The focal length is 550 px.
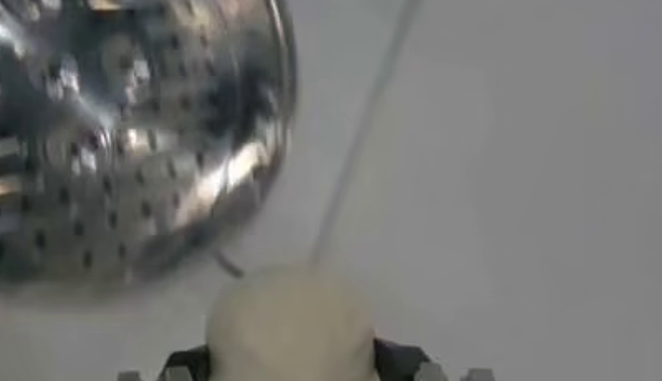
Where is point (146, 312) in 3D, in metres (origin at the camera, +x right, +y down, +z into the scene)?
(-0.176, 0.116, 0.501)

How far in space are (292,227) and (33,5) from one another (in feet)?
1.137

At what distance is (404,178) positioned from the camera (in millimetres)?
618

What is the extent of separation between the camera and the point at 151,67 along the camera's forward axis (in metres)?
0.386

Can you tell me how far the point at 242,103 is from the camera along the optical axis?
1.282ft

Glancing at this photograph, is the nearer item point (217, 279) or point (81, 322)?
point (81, 322)

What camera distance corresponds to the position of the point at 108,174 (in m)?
0.366

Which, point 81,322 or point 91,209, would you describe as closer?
point 91,209

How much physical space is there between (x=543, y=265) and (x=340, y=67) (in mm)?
357

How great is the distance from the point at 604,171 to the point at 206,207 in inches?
12.02

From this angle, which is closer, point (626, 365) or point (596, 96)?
point (626, 365)

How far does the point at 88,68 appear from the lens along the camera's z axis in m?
0.360

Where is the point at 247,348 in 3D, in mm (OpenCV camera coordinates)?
(-35, 65, 221)

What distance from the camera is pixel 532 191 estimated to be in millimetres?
485

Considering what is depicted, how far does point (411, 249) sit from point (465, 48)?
10.49 inches

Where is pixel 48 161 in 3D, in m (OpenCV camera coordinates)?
(-0.184, -0.019, 0.342)

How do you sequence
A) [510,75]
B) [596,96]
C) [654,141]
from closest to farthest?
[654,141] < [596,96] < [510,75]

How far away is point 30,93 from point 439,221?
1.222ft

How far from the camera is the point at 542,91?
54.4 centimetres

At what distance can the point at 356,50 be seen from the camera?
70.2cm

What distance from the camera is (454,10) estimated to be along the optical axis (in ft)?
2.419

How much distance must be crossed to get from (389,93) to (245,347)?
54.9 cm

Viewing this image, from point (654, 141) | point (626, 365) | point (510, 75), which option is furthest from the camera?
point (510, 75)
